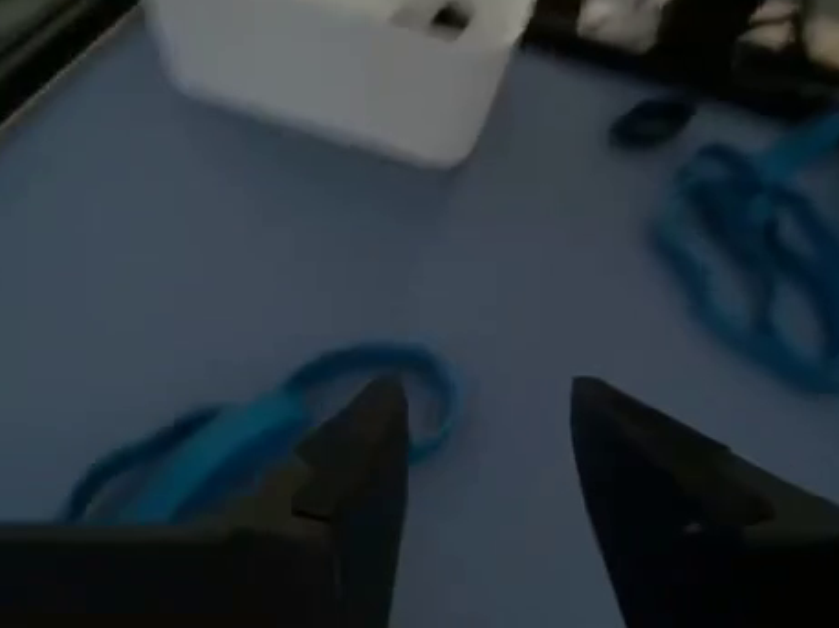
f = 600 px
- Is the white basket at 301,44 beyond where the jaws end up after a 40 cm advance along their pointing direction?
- Nope.
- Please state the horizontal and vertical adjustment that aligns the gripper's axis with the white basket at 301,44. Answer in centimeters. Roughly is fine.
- The gripper should go 8 cm left and 8 cm up.
